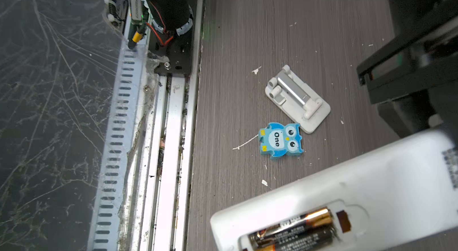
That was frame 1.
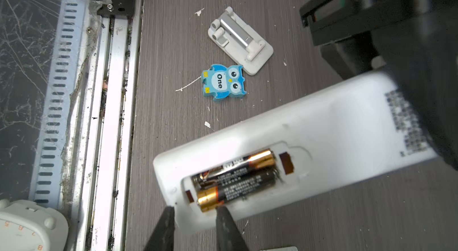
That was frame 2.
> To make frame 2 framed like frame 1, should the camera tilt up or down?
up
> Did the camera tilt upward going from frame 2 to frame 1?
yes
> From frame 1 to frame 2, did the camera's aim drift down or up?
down
